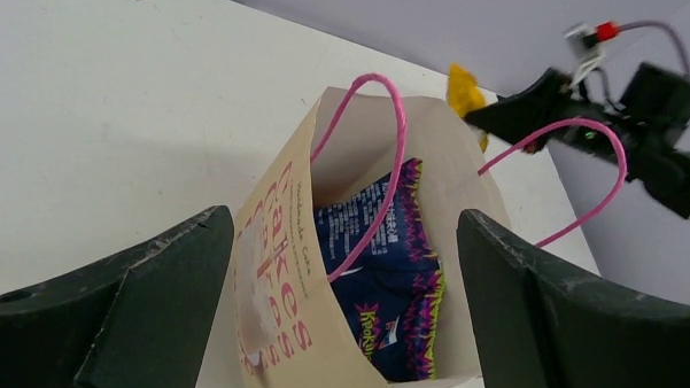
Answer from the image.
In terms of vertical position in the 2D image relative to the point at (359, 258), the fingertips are further up.
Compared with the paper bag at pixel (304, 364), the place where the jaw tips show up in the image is higher.
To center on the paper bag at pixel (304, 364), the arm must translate left.
